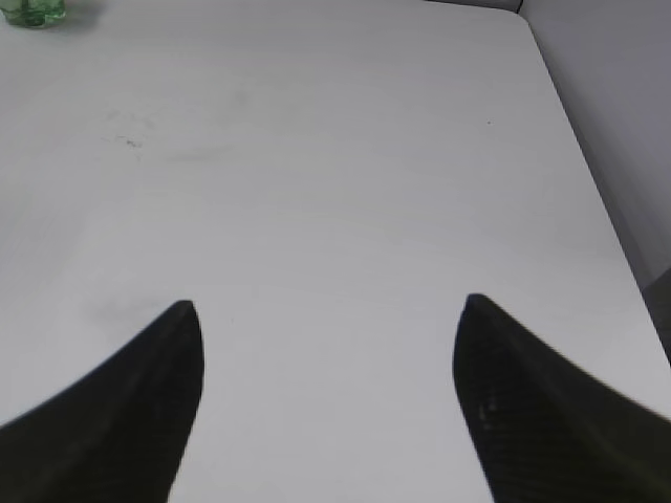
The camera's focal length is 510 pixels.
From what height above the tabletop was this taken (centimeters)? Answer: about 31.0 centimeters
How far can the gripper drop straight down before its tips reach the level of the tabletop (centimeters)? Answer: about 19.9 centimeters
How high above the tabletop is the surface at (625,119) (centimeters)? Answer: about 2.6 centimeters
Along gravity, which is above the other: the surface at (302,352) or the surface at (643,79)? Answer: the surface at (643,79)
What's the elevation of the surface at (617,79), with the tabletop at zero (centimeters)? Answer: about 4.0 centimeters
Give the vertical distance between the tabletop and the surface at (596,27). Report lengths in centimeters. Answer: about 5.4 centimeters
